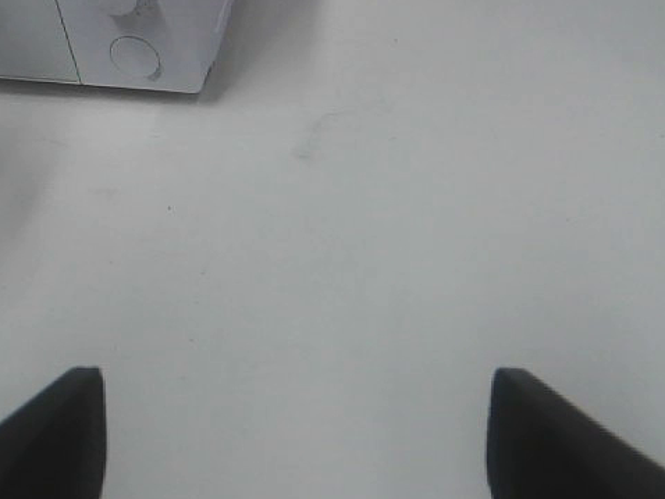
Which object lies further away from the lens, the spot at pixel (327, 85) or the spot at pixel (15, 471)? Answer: The spot at pixel (327, 85)
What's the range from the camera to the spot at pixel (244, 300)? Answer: 41.5 cm
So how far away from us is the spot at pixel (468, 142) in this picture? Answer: 51.2 cm
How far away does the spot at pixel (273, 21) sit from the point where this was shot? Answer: 60.2 cm
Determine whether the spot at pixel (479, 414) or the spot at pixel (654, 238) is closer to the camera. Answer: The spot at pixel (479, 414)
